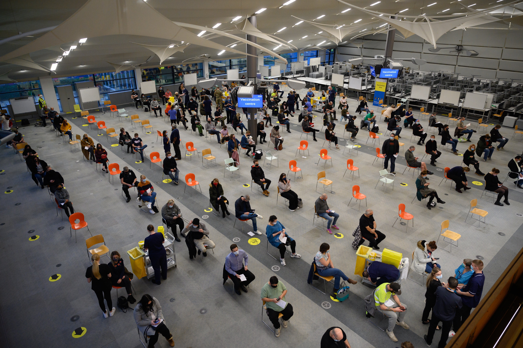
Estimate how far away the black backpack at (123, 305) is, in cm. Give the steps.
Edge pixels: (123, 296), (123, 312)
Real size ~ 33.2 cm
Size in pixels = 312 - 296 = 16 px
Focal length ~ 310 px
Depth = focal length * real size / size in pixels = 310 * 33.2 / 16 = 643.2 cm
